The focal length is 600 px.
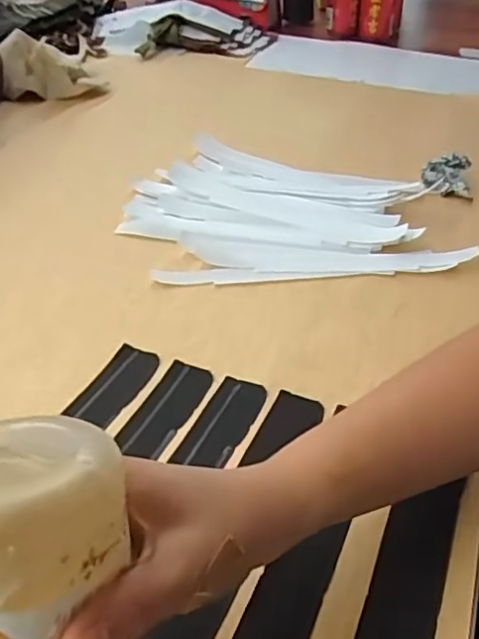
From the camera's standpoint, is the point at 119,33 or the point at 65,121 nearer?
the point at 65,121

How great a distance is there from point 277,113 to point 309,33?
28.0 centimetres

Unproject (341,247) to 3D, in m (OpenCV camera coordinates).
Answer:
(0.097, -0.068, 0.562)

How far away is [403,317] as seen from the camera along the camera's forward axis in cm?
49.1

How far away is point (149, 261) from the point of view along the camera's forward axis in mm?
567

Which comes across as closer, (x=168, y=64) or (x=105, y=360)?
(x=105, y=360)

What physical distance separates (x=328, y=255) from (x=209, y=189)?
16.5 centimetres

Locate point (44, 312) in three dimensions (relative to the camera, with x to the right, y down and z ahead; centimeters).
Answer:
(-15.9, -0.6, 51.6)

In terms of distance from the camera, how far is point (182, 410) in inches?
16.95

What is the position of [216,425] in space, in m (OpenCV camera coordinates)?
(-0.015, 0.072, 0.417)

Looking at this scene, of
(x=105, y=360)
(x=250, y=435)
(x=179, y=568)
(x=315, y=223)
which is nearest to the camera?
(x=179, y=568)

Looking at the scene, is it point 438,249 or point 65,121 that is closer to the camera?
point 438,249

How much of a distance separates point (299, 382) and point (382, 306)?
117mm

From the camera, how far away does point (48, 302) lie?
1.720ft

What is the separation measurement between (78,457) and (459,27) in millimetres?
1193

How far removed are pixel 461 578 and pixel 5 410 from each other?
0.316 m

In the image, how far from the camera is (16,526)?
0.578 ft

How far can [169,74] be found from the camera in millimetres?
950

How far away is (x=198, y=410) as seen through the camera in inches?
16.86

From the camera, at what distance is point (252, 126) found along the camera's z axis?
3.000 ft

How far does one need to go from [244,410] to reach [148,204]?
0.296 metres

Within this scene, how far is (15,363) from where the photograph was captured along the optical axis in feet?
1.563

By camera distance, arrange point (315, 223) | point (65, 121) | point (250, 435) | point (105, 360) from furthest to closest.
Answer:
point (65, 121) > point (315, 223) > point (105, 360) > point (250, 435)
